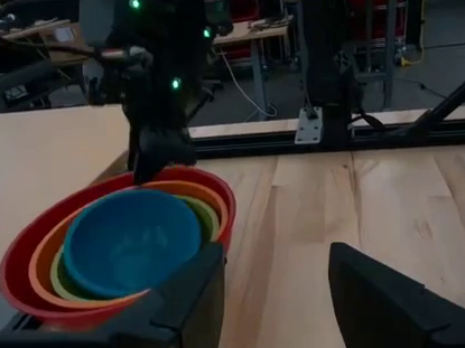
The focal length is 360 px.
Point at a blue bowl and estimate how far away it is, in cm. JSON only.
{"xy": [133, 233], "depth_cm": 45.9}
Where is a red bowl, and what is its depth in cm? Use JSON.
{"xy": [15, 284], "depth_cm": 36.0}
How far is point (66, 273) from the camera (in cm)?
39.6
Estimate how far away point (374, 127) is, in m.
0.705
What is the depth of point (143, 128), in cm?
37.3
